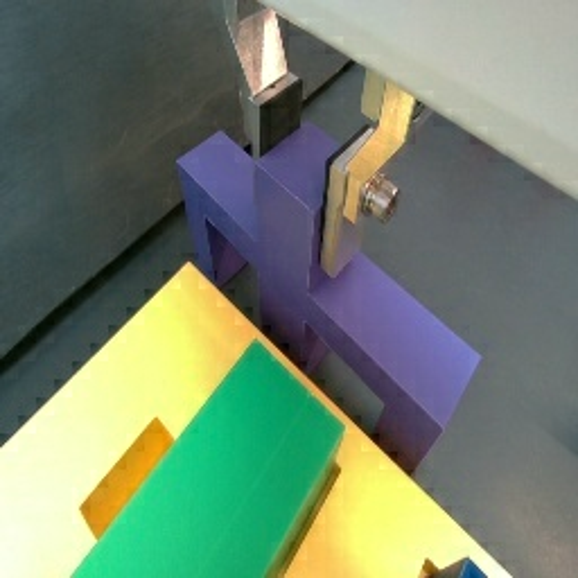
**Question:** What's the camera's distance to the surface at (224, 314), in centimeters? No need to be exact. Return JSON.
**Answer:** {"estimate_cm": 16}

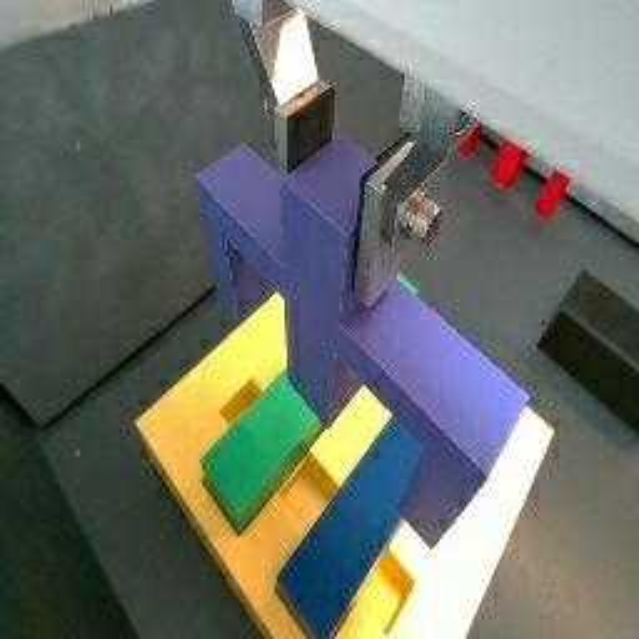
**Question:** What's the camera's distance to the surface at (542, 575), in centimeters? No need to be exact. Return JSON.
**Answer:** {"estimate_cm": 31}

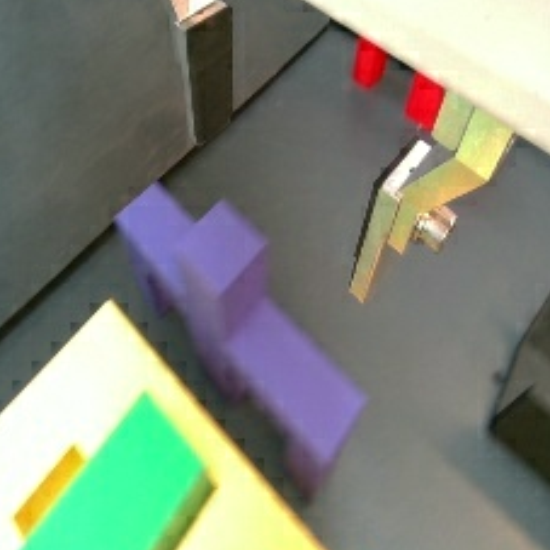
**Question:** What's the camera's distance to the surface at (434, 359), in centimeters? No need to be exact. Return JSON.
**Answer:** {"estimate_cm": 26}

